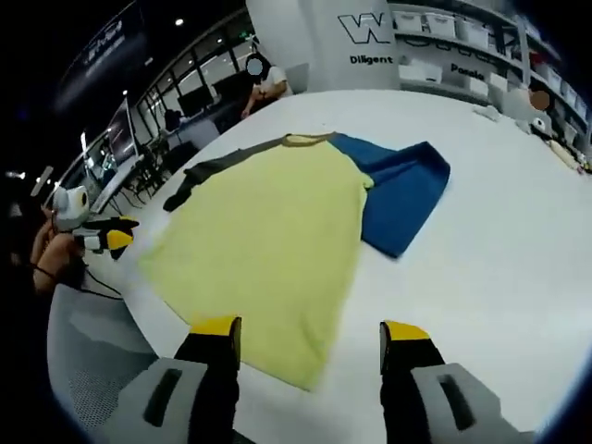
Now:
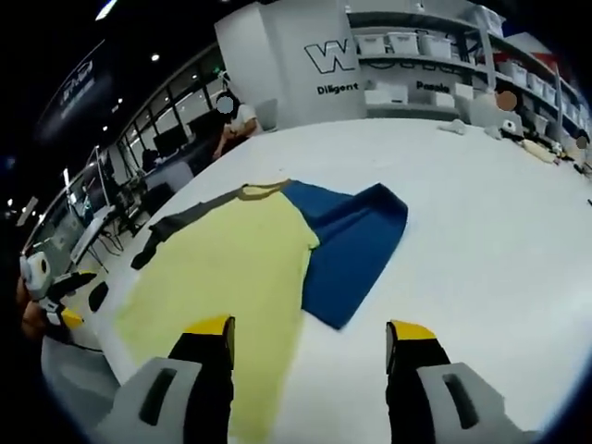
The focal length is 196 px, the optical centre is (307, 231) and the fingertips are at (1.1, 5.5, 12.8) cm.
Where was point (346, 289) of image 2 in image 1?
[400, 225]
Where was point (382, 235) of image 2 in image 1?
[428, 185]
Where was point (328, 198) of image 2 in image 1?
[376, 150]
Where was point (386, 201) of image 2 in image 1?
[431, 158]
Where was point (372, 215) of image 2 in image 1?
[418, 168]
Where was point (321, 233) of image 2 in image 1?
[374, 176]
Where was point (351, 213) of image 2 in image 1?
[399, 163]
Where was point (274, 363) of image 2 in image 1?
[331, 289]
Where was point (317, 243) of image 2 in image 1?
[372, 184]
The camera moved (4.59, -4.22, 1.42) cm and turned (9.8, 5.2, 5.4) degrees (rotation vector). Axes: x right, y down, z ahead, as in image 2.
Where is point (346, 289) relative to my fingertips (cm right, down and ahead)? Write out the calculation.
In image 1: (400, 225)
Lens distortion: too large to triangulate
Depth by eye ≈ 19.9 cm
Right of the camera ≈ 4.2 cm
Down from the camera ≈ 6.3 cm
From the fingertips = (right, down, depth) − fingertips = (4.2, 6.3, 19.9) − (1.1, 5.5, 12.8) = (3.1, 0.8, 7.1) cm
Would the fingertips close on that exact spot? no
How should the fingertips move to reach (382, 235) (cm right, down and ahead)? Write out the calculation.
In image 1: (428, 185)
Lens distortion: too large to triangulate
Depth by eye ≈ 23.7 cm
Right of the camera ≈ 9.6 cm
Down from the camera ≈ 0.6 cm
From the fingertips = (right, down, depth) − fingertips = (9.6, 0.6, 23.7) − (1.1, 5.5, 12.8) = (8.5, -4.9, 10.9) cm
Would the fingertips close on that exact spot? no
